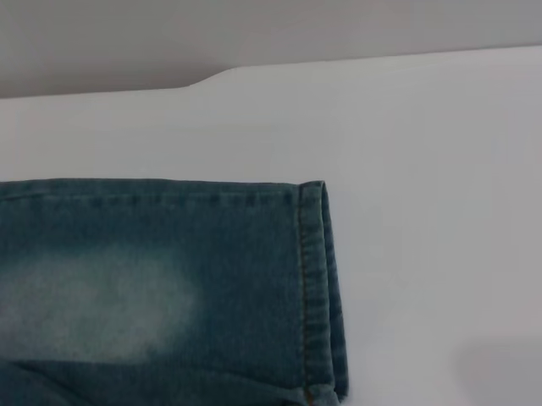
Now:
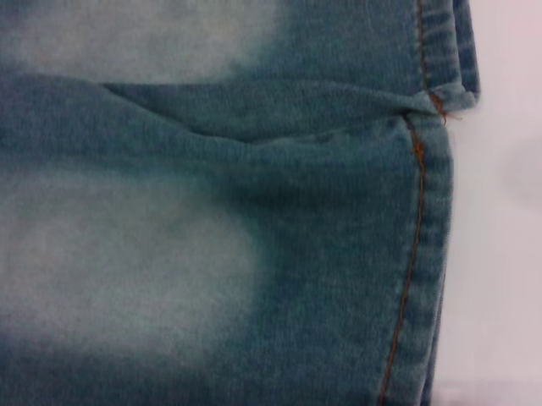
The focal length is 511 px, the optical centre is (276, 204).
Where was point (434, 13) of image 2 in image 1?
[315, 323]
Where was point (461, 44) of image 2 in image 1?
[335, 351]
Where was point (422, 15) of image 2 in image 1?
[306, 323]
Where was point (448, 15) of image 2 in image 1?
[325, 326]
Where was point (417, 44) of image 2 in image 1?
[302, 347]
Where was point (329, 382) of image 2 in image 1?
out of view
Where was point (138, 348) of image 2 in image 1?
out of view
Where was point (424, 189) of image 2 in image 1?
out of view
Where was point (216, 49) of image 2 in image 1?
[137, 334]
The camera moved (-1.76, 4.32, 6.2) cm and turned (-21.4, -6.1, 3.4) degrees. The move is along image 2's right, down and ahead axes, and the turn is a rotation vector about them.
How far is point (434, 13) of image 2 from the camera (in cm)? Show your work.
Match in image 1: (315, 323)
Lens distortion: small
With the camera's turn undone = (315, 323) rotated by (21.4, 6.1, -3.4) degrees = (371, 126)
Shift in y = 126 − 13 = 113 px
Pixels from centre = 126 − 204 = -78 px
Depth = (focal length × move down − pixels from centre × move ahead) ÷ shift = (511 × 4.32 − (-78) × 6.2) ÷ 113 = (2207.52 − (-483.6)) ÷ 113 = 2691.12 ÷ 113 = 23.8 cm
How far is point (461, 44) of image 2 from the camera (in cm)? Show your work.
Match in image 1: (335, 351)
Lens distortion: small
With the camera's turn undone = (335, 351) rotated by (21.4, 6.1, -3.4) degrees = (392, 152)
Shift in y = 152 − 44 = 108 px
Pixels from centre = 152 − 204 = -52 px
Depth = (focal length × move down − pixels from centre × move ahead) ÷ shift = (511 × 4.32 − (-52) × 6.2) ÷ 108 = (2207.52 − (-322.4)) ÷ 108 = 2529.92 ÷ 108 = 23.4 cm
